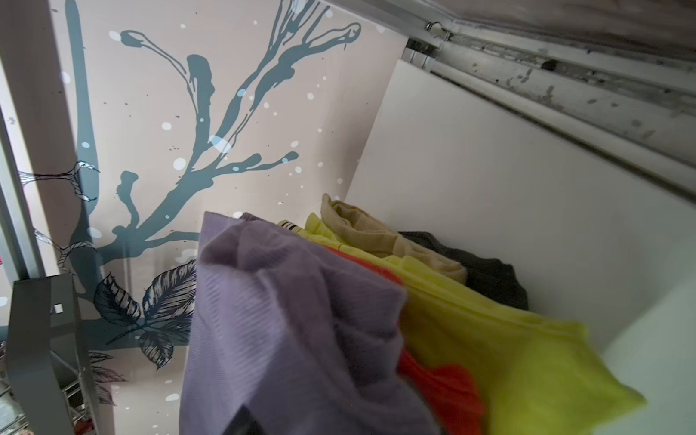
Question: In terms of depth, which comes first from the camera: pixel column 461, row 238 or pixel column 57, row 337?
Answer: Pixel column 461, row 238

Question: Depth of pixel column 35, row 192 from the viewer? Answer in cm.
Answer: 35.7 cm

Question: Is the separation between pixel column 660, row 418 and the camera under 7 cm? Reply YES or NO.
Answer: NO

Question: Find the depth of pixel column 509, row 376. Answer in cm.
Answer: 12.1 cm

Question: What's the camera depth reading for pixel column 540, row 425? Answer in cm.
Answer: 11.3 cm

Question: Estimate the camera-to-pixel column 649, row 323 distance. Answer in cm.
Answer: 14.4 cm

